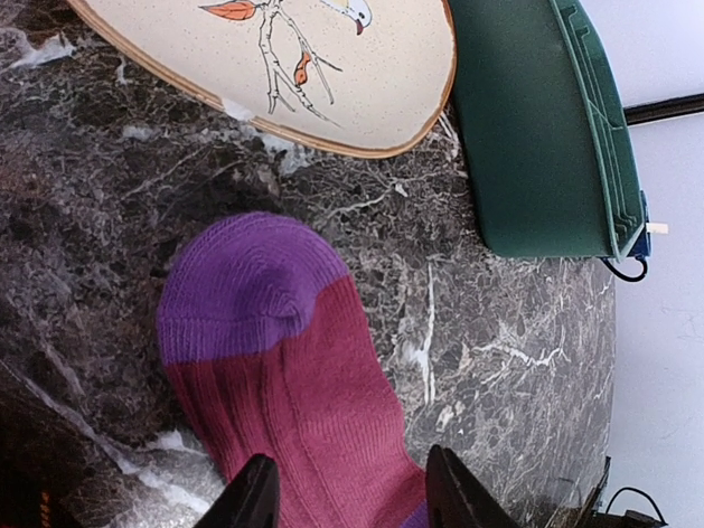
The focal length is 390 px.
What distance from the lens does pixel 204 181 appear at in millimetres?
114

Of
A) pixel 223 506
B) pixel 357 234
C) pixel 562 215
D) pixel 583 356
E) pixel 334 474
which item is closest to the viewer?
pixel 223 506

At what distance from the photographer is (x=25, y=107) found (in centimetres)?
7.4

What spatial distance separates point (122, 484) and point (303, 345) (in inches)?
2.94

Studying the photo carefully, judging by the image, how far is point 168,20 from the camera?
0.092 m

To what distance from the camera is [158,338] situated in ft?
0.309

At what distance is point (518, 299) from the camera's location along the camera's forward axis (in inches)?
10.47

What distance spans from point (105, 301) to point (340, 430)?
9.2cm

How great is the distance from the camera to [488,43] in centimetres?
18.8

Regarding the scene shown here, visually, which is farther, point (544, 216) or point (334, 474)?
point (544, 216)

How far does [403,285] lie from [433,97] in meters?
0.088

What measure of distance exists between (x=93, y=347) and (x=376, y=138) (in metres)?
0.116

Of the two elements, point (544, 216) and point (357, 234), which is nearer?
point (357, 234)

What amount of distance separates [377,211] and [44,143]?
0.131 m

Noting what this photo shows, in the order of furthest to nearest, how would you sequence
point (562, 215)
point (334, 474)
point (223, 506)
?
point (562, 215)
point (334, 474)
point (223, 506)

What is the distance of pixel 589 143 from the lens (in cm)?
15.9

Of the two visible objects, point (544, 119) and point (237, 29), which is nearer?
point (237, 29)

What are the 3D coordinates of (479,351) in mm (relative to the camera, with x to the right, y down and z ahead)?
(77, 53, 221)

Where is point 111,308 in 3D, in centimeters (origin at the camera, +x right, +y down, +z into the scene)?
(-6.7, 1.2, 9.2)

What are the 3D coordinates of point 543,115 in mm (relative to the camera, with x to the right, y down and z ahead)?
(101, -78, 176)

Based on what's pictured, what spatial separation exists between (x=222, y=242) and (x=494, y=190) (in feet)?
0.537

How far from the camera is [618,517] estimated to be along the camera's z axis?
17.73 inches

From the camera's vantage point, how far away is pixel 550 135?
17.5 centimetres
